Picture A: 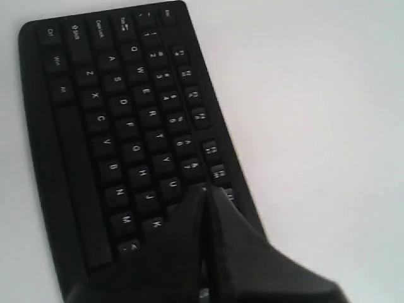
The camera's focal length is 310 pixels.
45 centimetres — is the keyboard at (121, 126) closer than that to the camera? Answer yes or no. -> yes
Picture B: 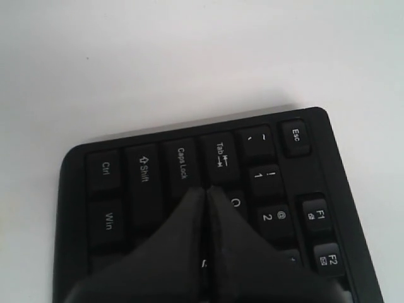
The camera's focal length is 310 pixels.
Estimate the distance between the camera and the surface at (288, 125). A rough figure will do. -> 16 centimetres
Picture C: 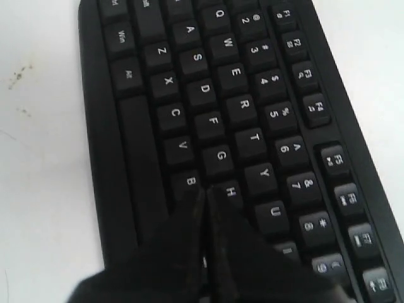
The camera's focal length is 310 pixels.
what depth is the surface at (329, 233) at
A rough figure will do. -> 15 centimetres
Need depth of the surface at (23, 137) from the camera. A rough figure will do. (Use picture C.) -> 19 centimetres
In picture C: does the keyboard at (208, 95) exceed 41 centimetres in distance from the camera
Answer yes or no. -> no
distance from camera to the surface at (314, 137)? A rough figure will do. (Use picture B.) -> 15 centimetres
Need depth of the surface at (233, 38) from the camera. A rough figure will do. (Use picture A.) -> 29 centimetres
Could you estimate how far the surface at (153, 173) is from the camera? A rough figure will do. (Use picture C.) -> 16 centimetres
